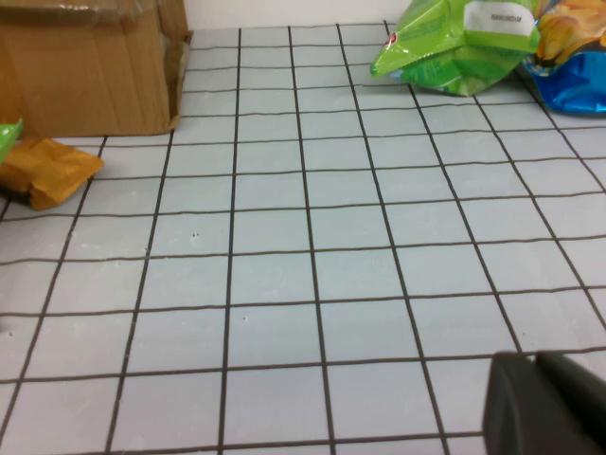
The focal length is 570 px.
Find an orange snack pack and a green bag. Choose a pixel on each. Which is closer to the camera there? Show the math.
Orange snack pack: at (43, 171), depth ≈ 35.2 cm
Green bag: at (451, 46), depth ≈ 42.3 cm
Compare the depths: 35.2 < 42.3
Closer: orange snack pack
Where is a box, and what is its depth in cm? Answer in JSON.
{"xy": [91, 66], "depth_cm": 37.5}
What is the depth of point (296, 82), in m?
0.481
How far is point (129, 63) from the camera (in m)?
0.375
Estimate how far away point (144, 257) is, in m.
0.329
